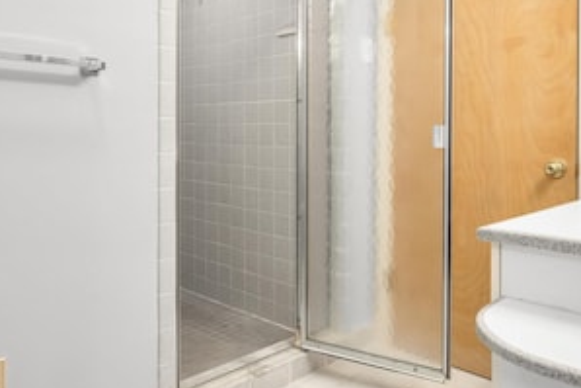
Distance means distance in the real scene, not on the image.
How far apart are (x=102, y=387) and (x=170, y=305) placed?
0.31 metres

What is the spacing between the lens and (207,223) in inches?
125

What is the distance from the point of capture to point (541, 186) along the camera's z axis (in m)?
2.10

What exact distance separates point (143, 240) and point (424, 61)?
1.24 metres

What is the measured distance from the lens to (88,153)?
1520 millimetres

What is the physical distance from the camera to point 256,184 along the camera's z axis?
2.83 meters

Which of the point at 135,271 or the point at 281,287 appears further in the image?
the point at 281,287

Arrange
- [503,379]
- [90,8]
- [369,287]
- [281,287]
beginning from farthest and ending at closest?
[281,287] → [369,287] → [90,8] → [503,379]

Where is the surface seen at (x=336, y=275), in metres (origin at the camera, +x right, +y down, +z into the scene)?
(0.20, 0.36, 2.40)

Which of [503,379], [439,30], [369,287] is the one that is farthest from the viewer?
[369,287]

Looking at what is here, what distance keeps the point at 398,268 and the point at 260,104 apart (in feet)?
3.71

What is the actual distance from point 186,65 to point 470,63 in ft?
5.79

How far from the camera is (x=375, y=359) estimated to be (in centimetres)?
219

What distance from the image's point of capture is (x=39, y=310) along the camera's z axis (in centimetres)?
146

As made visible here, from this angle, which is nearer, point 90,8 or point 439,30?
point 90,8

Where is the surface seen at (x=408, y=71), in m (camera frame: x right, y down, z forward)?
(0.47, -0.50, 2.08)

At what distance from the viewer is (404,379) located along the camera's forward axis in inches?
89.6

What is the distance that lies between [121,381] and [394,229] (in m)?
1.19

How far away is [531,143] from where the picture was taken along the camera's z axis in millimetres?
2104

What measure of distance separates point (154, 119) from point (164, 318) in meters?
0.66

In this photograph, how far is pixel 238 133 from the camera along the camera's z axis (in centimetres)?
291

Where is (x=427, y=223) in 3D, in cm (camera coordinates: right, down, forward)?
(54, 11, 211)
